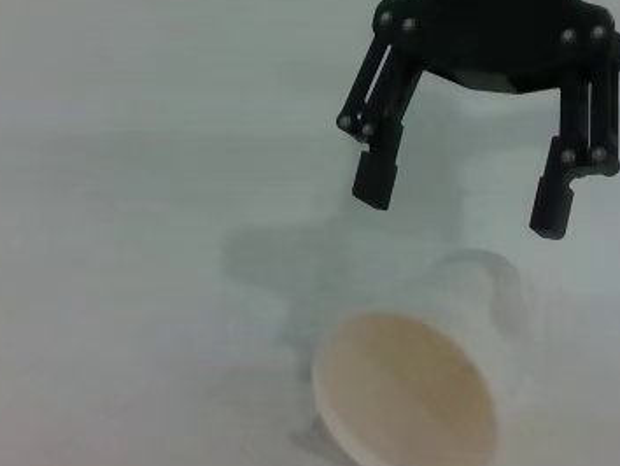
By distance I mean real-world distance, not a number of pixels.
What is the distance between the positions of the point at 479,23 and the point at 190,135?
299 mm

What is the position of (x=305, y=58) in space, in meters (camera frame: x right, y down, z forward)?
(-0.003, -0.124, 0.750)

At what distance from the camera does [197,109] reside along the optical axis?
68.2 centimetres

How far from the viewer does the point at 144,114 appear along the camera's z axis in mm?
676

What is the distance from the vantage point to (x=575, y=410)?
1.406 ft

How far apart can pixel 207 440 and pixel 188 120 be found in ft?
0.97

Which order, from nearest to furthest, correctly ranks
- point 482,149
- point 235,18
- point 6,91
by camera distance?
point 482,149 → point 6,91 → point 235,18

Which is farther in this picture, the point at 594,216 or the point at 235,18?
the point at 235,18

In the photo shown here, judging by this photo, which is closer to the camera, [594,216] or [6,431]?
[6,431]

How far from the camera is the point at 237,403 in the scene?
43.6 centimetres

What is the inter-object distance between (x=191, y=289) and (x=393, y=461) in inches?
5.78

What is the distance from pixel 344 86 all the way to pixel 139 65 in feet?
0.49

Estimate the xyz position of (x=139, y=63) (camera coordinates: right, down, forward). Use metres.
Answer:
(-0.121, -0.120, 0.748)

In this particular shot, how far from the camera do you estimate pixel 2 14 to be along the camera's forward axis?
842mm

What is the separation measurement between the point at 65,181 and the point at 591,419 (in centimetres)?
32.2

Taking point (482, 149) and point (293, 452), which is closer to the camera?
point (293, 452)

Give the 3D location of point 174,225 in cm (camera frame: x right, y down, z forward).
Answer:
(-7.1, -0.4, 55.8)

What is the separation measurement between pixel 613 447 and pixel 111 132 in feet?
1.21

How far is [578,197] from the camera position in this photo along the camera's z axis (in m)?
0.57

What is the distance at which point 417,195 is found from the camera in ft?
1.90

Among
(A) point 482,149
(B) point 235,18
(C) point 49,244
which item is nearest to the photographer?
(C) point 49,244

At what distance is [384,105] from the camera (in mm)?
409

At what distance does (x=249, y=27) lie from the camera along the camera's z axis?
80.8 centimetres
